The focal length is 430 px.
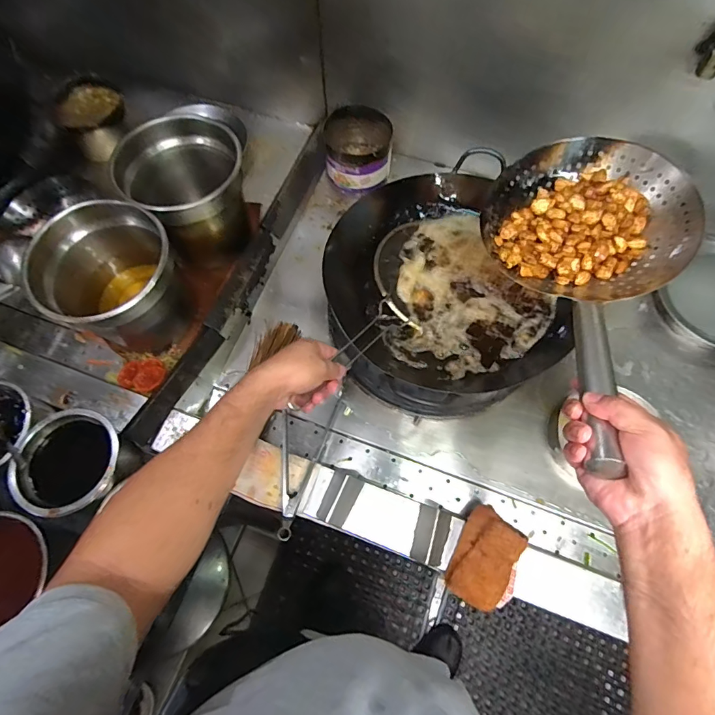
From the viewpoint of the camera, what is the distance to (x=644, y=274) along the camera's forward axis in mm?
545

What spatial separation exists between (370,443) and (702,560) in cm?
53.8

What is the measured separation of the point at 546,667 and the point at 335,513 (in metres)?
1.066

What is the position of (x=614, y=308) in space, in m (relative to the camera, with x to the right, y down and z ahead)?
(0.544, -0.104, 0.903)

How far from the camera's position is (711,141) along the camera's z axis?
848 millimetres

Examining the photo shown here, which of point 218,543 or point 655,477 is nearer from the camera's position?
point 655,477

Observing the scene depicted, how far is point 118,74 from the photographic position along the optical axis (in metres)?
1.246

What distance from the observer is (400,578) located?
4.462 feet

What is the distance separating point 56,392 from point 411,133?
982 millimetres

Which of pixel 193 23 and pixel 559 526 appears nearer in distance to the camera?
pixel 559 526

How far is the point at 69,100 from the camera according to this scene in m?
1.053

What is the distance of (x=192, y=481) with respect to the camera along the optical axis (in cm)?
39.7

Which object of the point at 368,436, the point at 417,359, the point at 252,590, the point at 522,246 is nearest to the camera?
the point at 522,246

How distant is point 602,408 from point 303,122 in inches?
41.90

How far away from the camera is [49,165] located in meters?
1.022

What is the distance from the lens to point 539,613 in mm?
1318

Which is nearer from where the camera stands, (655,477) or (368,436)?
(655,477)

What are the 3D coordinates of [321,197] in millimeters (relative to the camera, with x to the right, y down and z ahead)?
(-88, -390, 1039)

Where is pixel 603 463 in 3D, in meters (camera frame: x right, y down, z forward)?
(0.210, 0.090, 0.363)

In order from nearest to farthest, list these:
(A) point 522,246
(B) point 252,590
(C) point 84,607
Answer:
(C) point 84,607 → (A) point 522,246 → (B) point 252,590

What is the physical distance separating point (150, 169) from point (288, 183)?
0.303m

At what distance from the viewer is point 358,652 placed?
405 millimetres

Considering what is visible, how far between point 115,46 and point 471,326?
130.0cm
